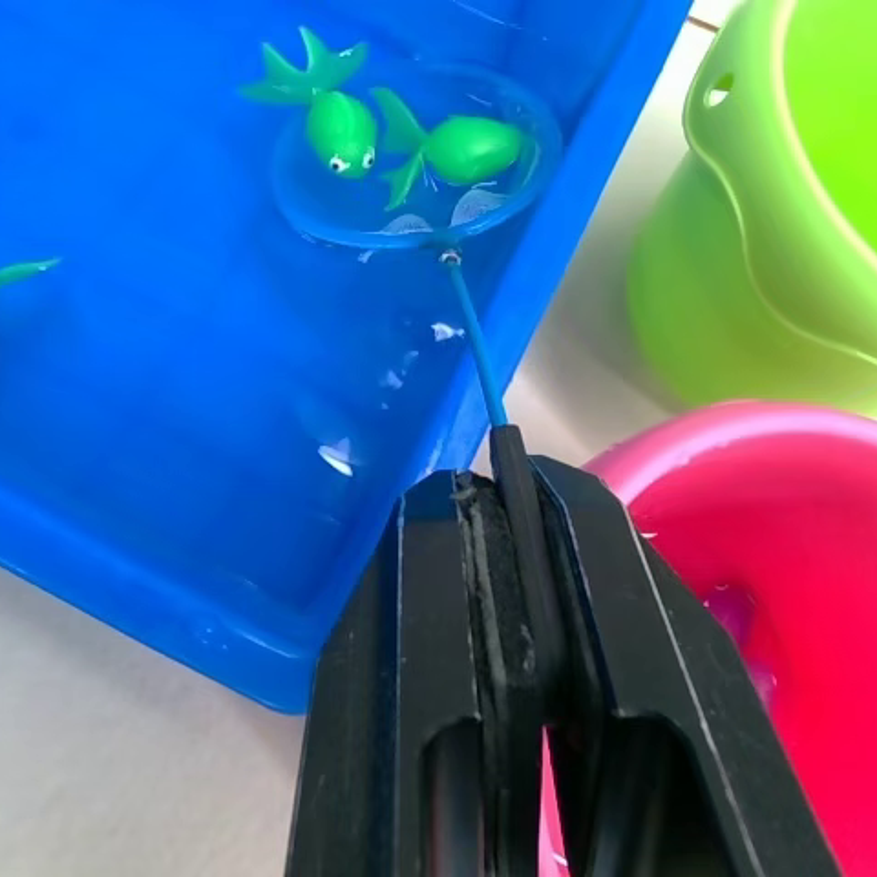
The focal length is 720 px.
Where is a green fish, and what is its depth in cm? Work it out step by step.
Position in the image: (466, 147)
Edges: (385, 149), (515, 130)
Span in pixels = √((515 - 385)² + (149 - 130)²) = 131 px
Real span ≈ 3.7 cm
Distance from the camera = focal length · real span / span in pixels = 720 · 3.7 / 131 = 20.3 cm
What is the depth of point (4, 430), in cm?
16.9
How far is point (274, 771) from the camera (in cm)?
16.8
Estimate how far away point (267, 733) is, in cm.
17.0
